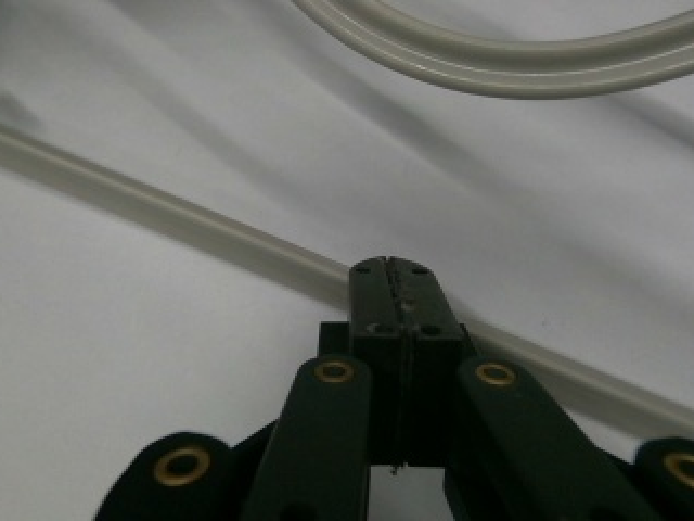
Q1. Depth of pixel column 330, row 365 from the viewer? Answer in a sentence.
A1. The camera is separated from pixel column 330, row 365 by 7.2 centimetres.

Q2. Say which is more distant from the camera: pixel column 300, row 263 or pixel column 402, row 87. Answer in a sentence.
A2. Given pixel column 300, row 263 and pixel column 402, row 87, the farther one from the lens is pixel column 402, row 87.

Q3. Would you say pixel column 653, row 285 is behind pixel column 352, row 346, depth-wise, from the camera's view?
A3. Yes

Q4. Calculate the distance from pixel column 352, row 346 to pixel column 682, row 192. Answer in a sentence.
A4. distance from pixel column 352, row 346 to pixel column 682, row 192 is roughly 11.8 centimetres

Q5. Pixel column 243, row 229 is how far from the camera? Answer in a sentence.
A5. Pixel column 243, row 229 appears at a camera distance of 13.0 centimetres.

Q6. Depth of pixel column 682, row 192 from the viewer? Answer in a sentence.
A6. Along the camera's viewing axis, pixel column 682, row 192 is 13.6 centimetres out.

Q7. What is the true 3D distance from pixel column 330, row 365 to pixel column 402, row 87? Answer in a sentence.
A7. Going straight from pixel column 330, row 365 to pixel column 402, row 87 covers 10.3 centimetres.

